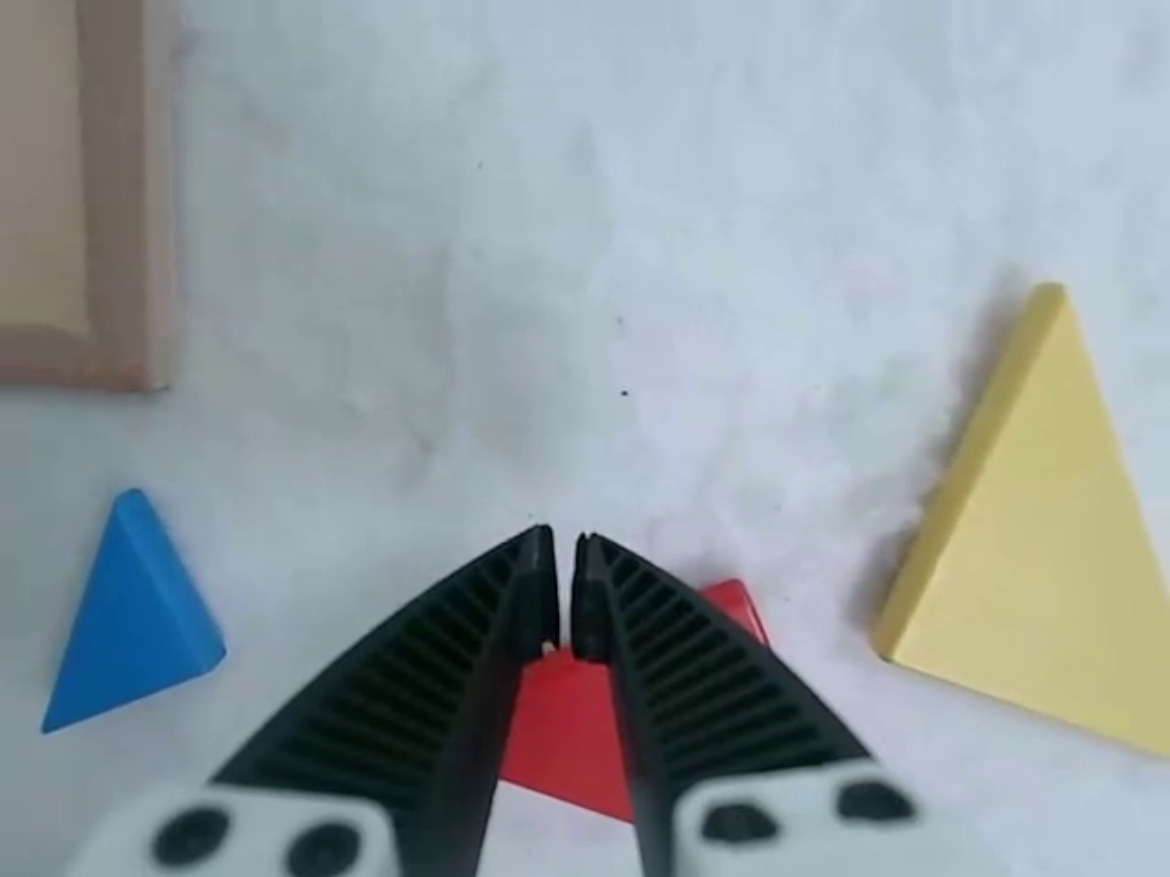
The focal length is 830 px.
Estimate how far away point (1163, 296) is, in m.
0.14
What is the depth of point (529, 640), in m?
0.12
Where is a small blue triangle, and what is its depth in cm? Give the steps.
Location: (143, 638)
Edges: (81, 607), (223, 655)
Size in pixels = sqrt((223 - 81)**2 + (655 - 607)**2) = 150 px
Real size ~ 2.6 cm
Depth = focal length * real size / size in pixels = 830 * 2.6 / 150 = 14.4 cm
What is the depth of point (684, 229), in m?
0.14
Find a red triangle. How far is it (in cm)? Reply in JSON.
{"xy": [562, 753], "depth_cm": 15.5}
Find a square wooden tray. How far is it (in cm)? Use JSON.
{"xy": [86, 205], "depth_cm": 13.7}
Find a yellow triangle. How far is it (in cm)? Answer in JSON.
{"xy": [1030, 602], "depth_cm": 14.2}
